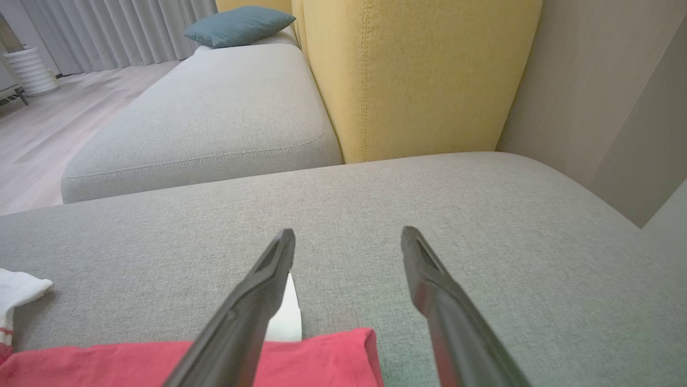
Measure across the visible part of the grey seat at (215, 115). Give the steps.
Physical span ≈ 50.8 cm
Edge pixels: (98, 132), (321, 100)
Span in the image = √((321 − 98)² + (132 − 100)²) = 225 px
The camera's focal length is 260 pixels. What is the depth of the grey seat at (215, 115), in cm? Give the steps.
Distance from the camera = focal length × physical span ÷ span in the image = 260 × 50.8 ÷ 225 = 58.7 cm
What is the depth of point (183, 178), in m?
0.496
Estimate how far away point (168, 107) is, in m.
0.610
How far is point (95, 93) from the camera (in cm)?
215.6
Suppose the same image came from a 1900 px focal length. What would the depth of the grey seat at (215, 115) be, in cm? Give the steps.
Distance from the camera = focal length × physical span ÷ span in the image = 1900 × 50.8 ÷ 225 = 429.0 cm
